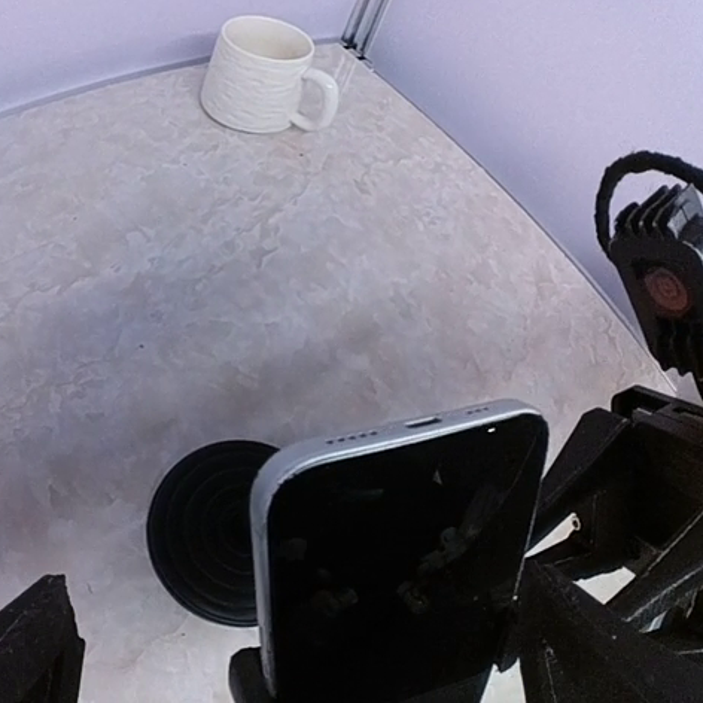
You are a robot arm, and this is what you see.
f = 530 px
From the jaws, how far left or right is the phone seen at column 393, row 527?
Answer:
right by 18 millimeters
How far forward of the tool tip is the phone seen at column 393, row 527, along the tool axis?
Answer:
6 millimeters
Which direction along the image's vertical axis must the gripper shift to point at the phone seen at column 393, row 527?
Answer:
up
